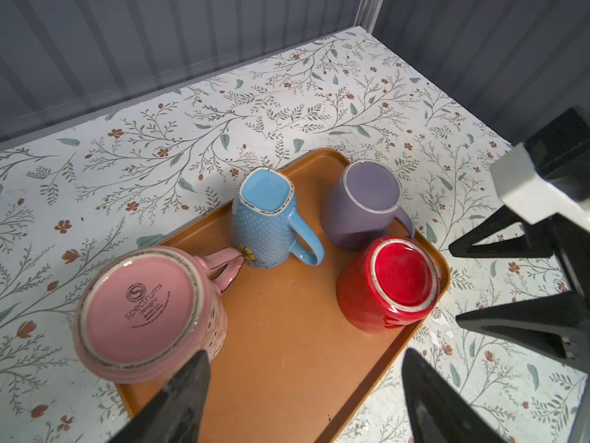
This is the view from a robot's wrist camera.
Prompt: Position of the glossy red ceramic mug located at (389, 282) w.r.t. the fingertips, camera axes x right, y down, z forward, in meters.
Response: [0.083, 0.004, 0.148]

